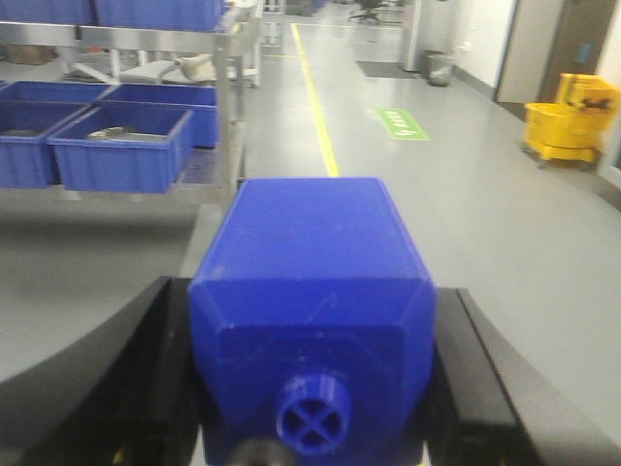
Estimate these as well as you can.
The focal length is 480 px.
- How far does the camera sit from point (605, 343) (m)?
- 1.603 meters.
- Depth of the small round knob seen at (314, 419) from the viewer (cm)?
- 7.9 centimeters.
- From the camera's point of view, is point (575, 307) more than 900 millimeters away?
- Yes.
